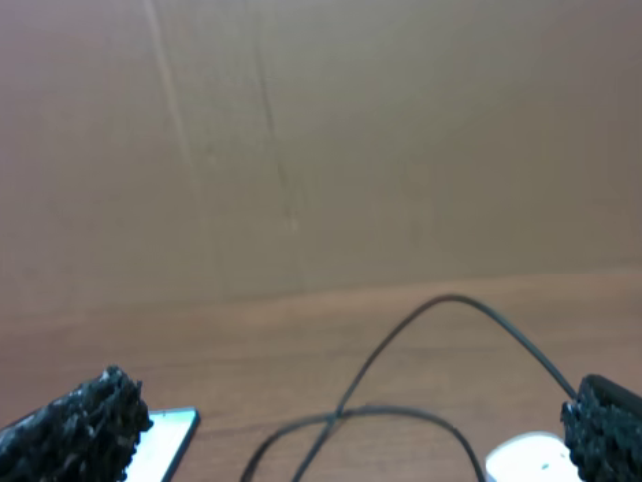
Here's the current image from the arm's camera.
the phone relative to gripper - left by 0.19 meters, then down by 0.28 meters, then forward by 0.22 meters
